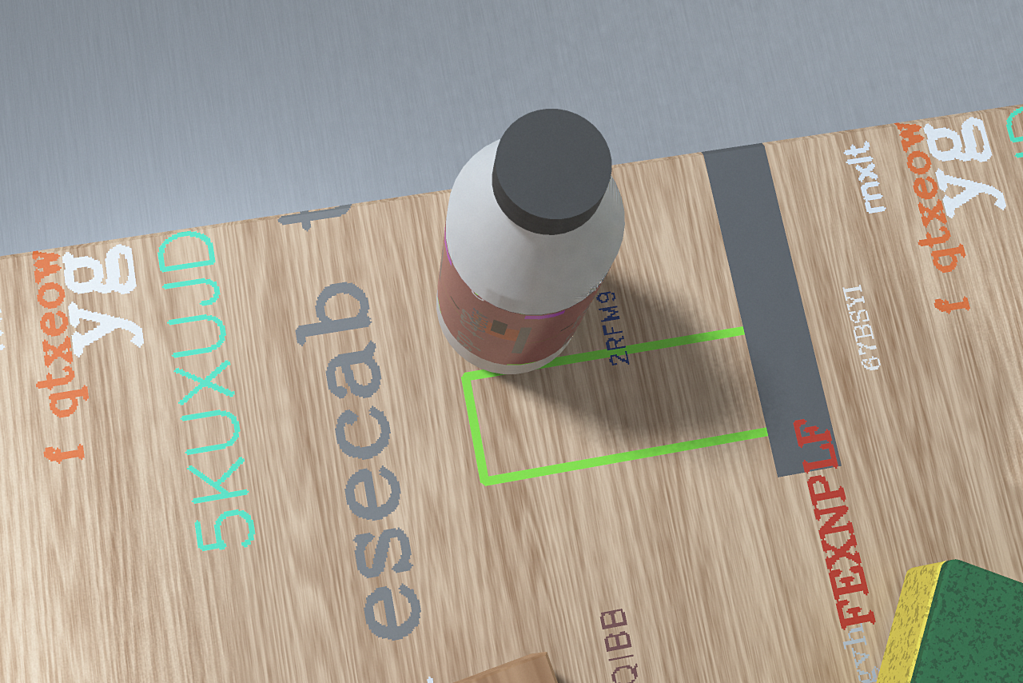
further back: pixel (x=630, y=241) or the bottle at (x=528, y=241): pixel (x=630, y=241)
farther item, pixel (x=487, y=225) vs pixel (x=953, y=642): pixel (x=953, y=642)
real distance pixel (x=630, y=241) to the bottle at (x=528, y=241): 134mm
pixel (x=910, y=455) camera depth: 484mm
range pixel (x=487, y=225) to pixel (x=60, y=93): 1165mm
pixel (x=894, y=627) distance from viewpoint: 464mm
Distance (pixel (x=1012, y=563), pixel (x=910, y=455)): 50mm
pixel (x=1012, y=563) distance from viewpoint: 478mm
